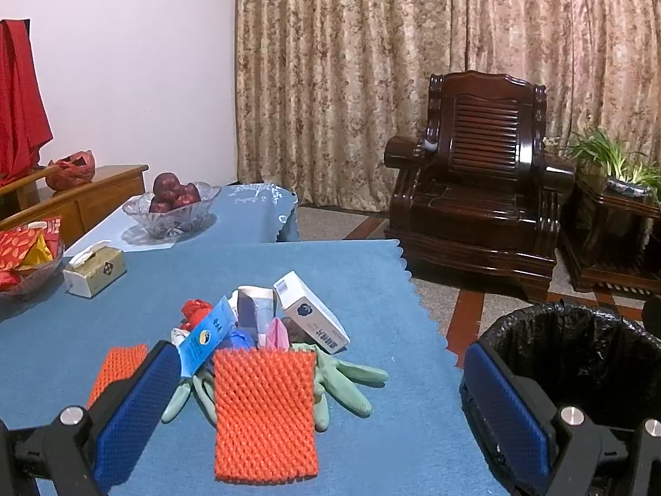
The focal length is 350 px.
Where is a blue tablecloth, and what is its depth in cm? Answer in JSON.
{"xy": [41, 330], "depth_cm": 44.4}
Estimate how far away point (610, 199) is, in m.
1.14
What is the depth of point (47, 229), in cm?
62.2
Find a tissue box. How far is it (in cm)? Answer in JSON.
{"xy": [95, 268], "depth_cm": 55.0}
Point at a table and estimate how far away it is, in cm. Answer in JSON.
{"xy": [405, 461], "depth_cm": 27.4}
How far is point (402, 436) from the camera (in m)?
0.30
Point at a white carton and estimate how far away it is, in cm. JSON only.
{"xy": [313, 313], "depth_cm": 38.4}
